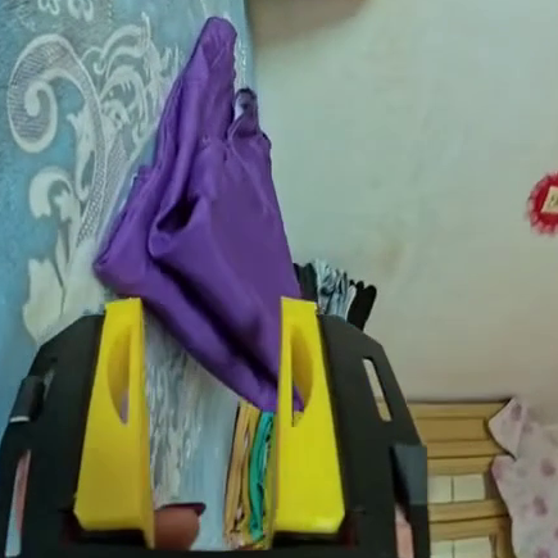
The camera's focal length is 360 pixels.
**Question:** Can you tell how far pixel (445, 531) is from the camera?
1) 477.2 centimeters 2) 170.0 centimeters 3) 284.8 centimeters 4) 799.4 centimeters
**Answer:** 2

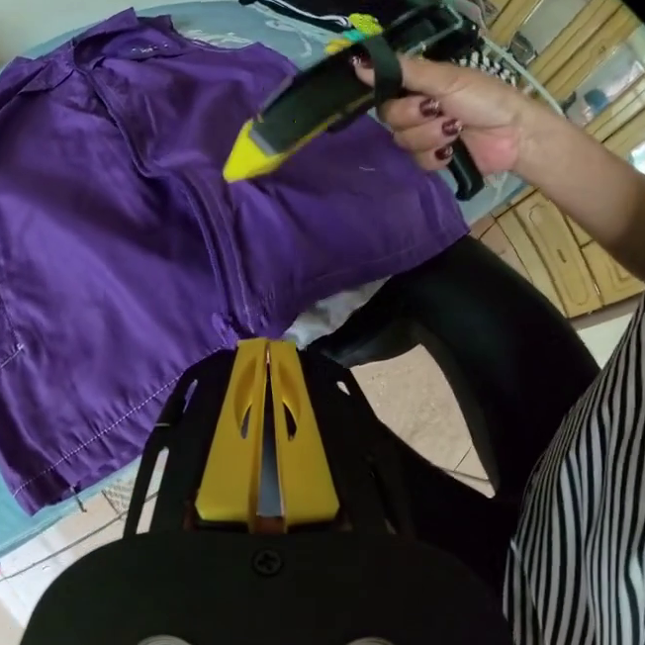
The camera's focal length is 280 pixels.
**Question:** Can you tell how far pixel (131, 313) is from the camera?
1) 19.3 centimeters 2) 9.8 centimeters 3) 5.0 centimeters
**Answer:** 1

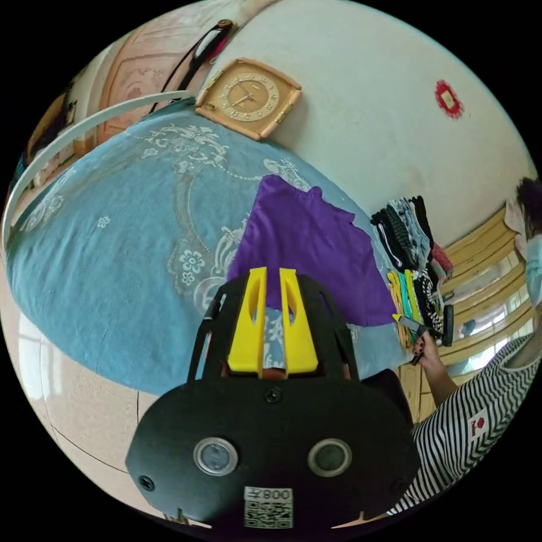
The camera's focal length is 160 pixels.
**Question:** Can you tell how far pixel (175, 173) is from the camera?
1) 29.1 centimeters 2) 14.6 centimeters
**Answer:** 1

